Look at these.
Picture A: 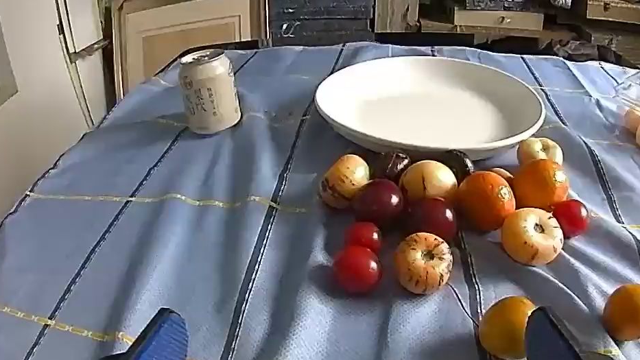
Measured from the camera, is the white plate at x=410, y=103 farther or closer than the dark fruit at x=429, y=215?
farther

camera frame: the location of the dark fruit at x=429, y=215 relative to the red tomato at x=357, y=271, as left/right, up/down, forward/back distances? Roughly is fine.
right 52 mm, then up 34 mm, then forward 31 mm

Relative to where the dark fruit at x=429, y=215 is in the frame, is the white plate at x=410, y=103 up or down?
up

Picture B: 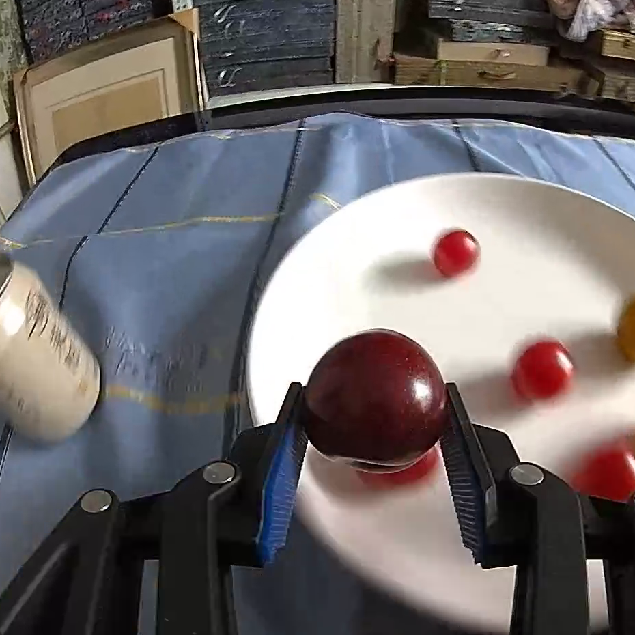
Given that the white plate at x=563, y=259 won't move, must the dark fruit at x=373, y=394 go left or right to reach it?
right

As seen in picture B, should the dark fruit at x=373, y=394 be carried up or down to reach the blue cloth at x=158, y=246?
up

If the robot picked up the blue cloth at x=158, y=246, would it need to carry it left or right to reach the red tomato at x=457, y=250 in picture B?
right

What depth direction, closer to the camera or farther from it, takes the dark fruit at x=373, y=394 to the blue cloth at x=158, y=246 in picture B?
farther

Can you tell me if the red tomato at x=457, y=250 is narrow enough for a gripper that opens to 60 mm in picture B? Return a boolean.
true

